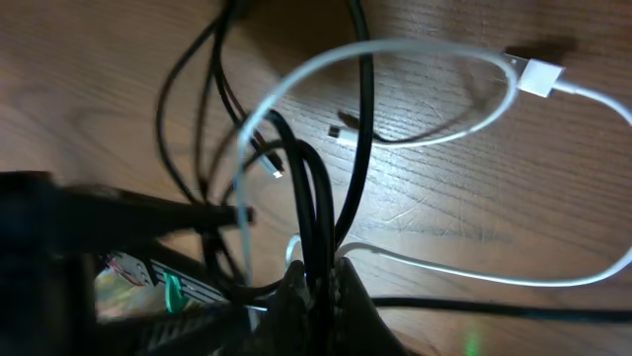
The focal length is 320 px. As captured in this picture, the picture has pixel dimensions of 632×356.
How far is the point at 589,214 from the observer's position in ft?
0.585

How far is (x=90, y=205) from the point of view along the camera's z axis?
0.109 m

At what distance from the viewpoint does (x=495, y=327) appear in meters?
0.263

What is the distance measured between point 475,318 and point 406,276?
6.8 centimetres

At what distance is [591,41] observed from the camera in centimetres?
13.5

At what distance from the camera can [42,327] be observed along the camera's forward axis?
0.099 meters

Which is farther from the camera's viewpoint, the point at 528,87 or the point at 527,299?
the point at 527,299

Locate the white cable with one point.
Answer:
(537, 77)

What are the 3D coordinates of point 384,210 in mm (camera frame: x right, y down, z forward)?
(52, 24, 235)

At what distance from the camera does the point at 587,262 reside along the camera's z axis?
0.643 ft

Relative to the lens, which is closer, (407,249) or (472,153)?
(472,153)

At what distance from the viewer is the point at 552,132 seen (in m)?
0.161

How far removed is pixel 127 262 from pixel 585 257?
0.468 m

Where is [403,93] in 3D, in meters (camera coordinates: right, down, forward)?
(0.051, -0.047, 0.179)

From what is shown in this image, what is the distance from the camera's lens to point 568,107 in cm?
15.2

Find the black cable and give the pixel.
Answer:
(366, 100)

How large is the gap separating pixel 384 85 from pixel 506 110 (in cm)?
6.4

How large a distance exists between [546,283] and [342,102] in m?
0.182

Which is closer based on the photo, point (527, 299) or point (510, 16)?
point (510, 16)
